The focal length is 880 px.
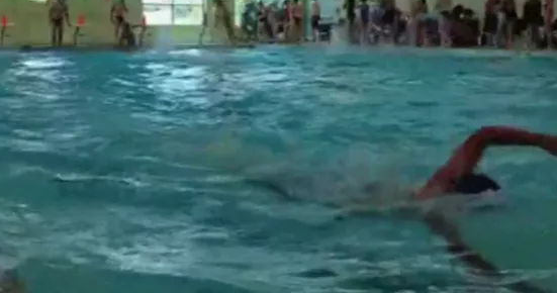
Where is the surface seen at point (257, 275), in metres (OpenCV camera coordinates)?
(-0.06, 0.40, 2.82)

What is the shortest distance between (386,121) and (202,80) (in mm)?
4617

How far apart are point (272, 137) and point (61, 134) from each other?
146cm

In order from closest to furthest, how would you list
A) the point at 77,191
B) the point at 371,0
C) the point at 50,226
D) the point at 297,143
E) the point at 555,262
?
the point at 555,262
the point at 50,226
the point at 77,191
the point at 297,143
the point at 371,0

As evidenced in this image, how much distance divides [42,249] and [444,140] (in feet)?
10.7

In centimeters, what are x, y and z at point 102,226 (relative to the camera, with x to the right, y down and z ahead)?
(-67, 31, 348)

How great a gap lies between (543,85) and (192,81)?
4.15 meters

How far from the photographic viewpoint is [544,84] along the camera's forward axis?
32.0ft

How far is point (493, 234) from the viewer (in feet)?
10.6

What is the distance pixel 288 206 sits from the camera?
12.6 feet

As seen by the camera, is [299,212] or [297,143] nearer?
[299,212]

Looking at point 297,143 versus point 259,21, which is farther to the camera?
point 259,21

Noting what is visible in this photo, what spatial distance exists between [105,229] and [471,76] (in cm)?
827

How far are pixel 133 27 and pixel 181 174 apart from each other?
60.3ft

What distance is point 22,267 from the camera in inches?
113

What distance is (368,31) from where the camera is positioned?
19.8 m

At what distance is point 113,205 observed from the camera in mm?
3881

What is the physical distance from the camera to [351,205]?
149 inches

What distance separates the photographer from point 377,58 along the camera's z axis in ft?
49.5

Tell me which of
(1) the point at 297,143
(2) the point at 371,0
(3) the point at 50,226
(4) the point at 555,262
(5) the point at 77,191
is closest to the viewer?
(4) the point at 555,262

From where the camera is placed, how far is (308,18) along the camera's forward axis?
24.3m

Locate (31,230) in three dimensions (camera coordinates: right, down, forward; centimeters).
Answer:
(-92, 31, 341)

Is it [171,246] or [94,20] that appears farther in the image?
[94,20]
